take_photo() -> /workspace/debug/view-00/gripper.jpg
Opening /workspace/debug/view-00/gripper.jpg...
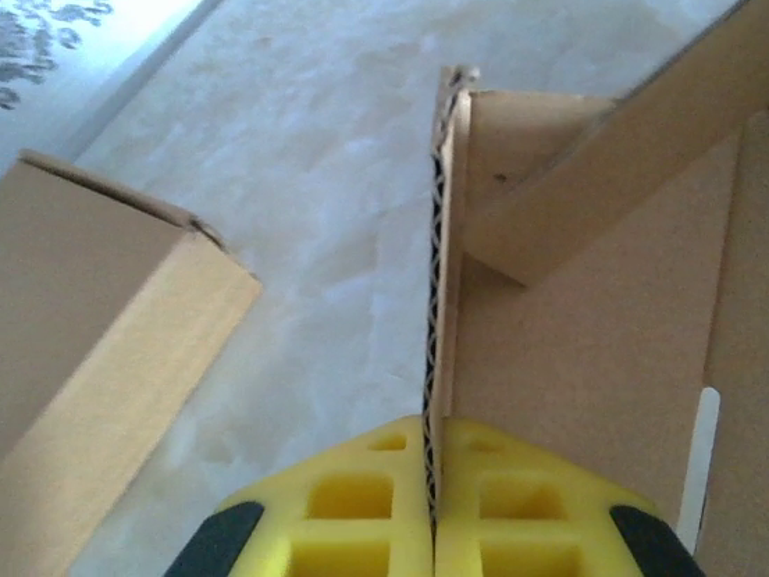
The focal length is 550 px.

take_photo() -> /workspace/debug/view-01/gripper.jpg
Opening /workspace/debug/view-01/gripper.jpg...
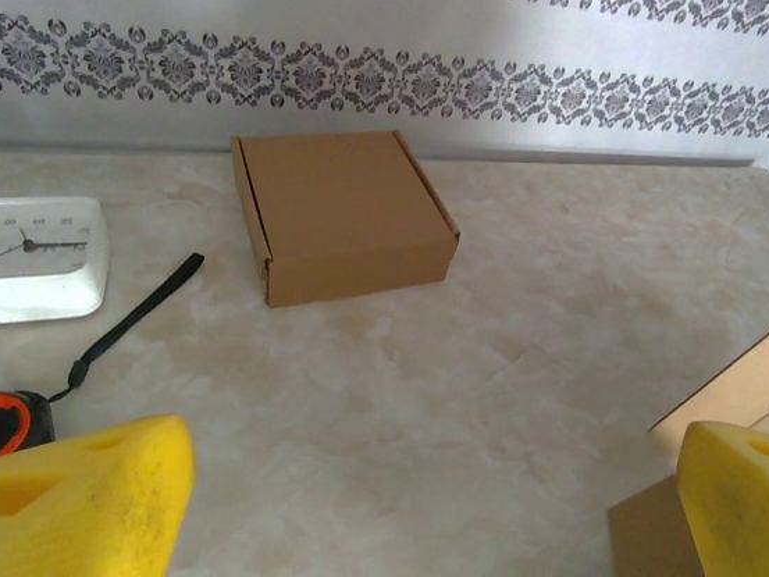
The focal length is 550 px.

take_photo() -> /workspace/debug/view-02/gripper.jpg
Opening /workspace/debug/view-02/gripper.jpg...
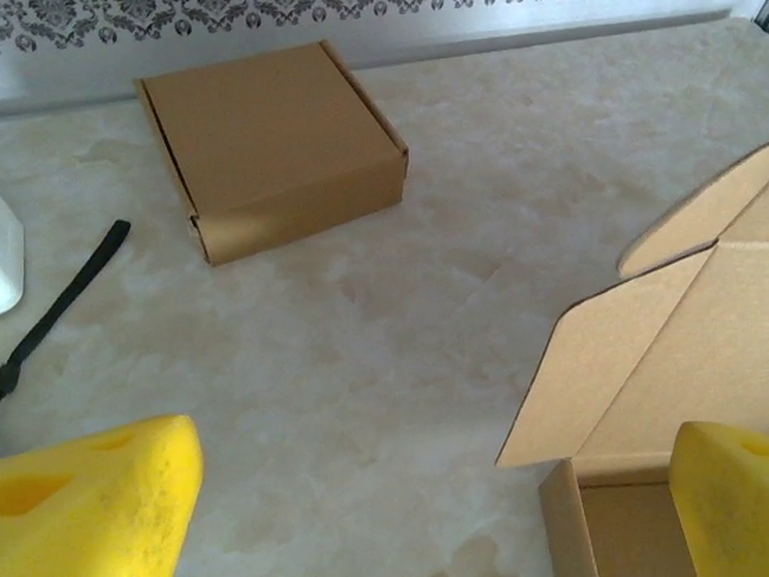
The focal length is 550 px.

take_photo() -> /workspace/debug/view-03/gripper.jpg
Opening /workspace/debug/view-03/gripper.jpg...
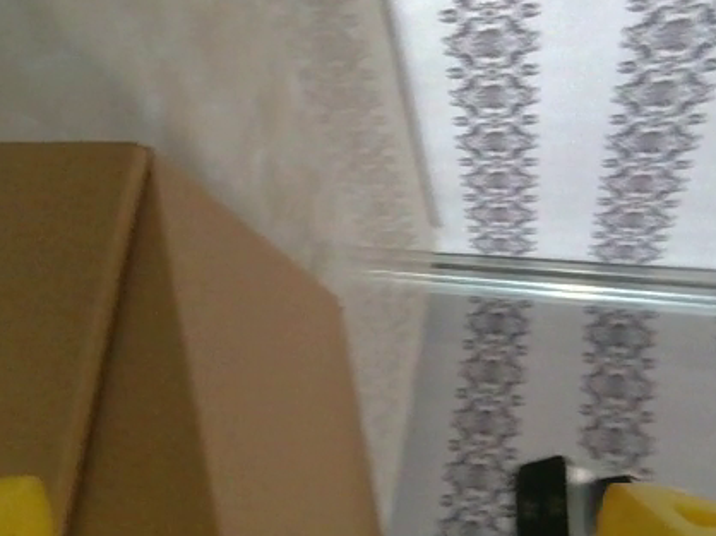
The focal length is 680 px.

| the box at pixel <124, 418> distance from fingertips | 5.0 centimeters |
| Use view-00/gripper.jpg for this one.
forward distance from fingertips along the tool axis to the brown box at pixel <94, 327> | 9.6 centimeters |
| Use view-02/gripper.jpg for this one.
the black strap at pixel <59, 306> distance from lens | 34.0 centimeters |
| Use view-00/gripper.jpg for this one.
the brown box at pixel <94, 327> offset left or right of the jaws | 12.6 centimeters to the left |
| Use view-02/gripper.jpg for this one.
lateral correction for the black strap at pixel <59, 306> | left |
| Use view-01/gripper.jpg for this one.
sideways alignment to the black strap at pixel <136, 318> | 20.8 centimeters to the left |
